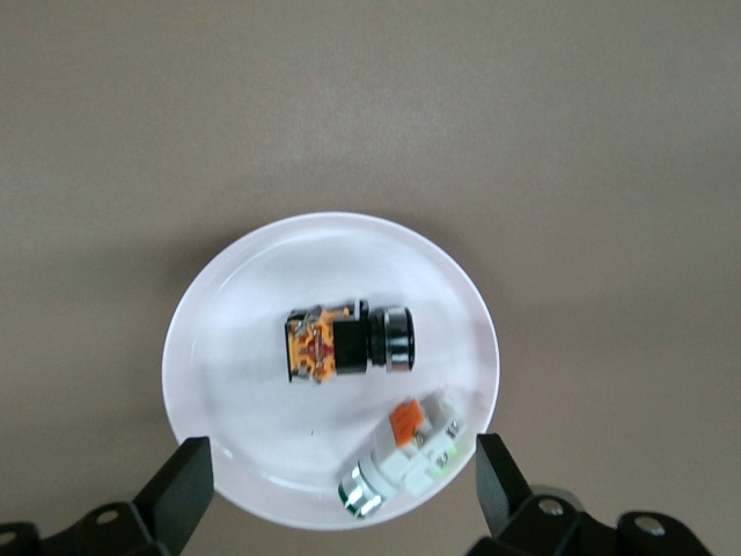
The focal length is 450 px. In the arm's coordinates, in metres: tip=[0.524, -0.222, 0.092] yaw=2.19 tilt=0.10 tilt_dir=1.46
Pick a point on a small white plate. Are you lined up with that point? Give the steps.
Small white plate: at (286, 440)
Where the gripper would land: (341, 371)
Gap right in the image ≈ -0.034 m
Gap up in the image ≈ -0.052 m
Image right, in the arm's axes = (cos(yaw), sin(yaw)) = (cos(2.19), sin(2.19)) = (-0.580, 0.814)
Image up, in the arm's axes = (-sin(yaw), cos(yaw)) = (-0.814, -0.580)
Move = gap right · image right + gap up · image up = -0.034 · (-0.580, 0.814) + (-0.052) · (-0.814, -0.580) = (0.062, 0.002) m
New position = tip + move = (0.524, -0.222) + (0.062, 0.002) = (0.586, -0.220) m
Distance to move = √(0.062² + 0.002²) = 0.062 m
Lined up (within 0.02 m)? 0.062 ≥ 0.02, so no
